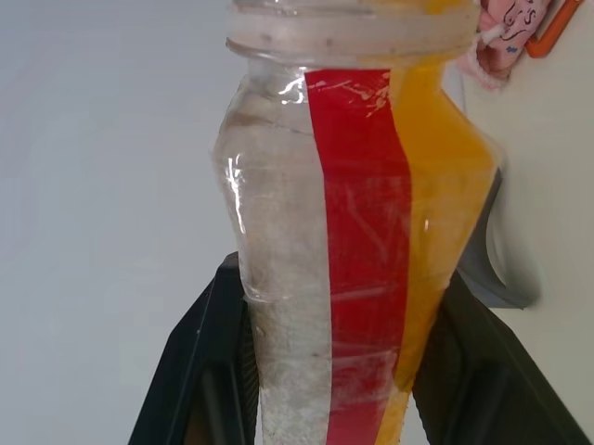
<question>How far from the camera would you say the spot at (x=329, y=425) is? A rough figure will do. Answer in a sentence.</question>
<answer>I'd say 8cm.</answer>
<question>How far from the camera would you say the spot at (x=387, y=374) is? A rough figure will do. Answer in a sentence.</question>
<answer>I'd say 7cm.</answer>
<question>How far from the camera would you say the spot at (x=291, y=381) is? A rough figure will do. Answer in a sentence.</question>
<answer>I'd say 7cm.</answer>
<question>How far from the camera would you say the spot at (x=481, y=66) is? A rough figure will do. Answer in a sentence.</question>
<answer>I'd say 41cm.</answer>
